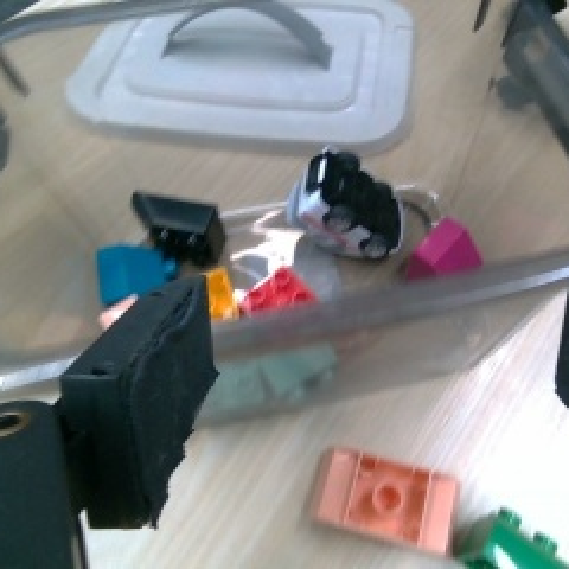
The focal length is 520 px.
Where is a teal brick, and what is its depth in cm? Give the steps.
Pixel: (133, 271)
Opposite edges: (99, 276), (177, 268)
Span in pixels = √((177 − 99)² + (276 − 268)²) = 78 px
Physical span ≈ 4.0 cm
Distance = focal length × physical span / span in pixels = 520 × 4.0 / 78 = 26.7 cm
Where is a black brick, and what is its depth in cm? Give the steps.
Pixel: (183, 226)
Opposite edges: (143, 224), (223, 238)
Span in pixels = √((223 − 143)² + (238 − 224)²) = 81 px
Physical span ≈ 4.2 cm
Distance = focal length × physical span / span in pixels = 520 × 4.2 / 81 = 27.0 cm
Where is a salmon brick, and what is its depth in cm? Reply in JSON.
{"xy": [385, 499], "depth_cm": 22.3}
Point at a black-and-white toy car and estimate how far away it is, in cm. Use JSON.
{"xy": [349, 207], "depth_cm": 26.2}
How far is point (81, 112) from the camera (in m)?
0.244
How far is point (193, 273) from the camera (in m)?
0.296
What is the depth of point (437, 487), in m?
0.223
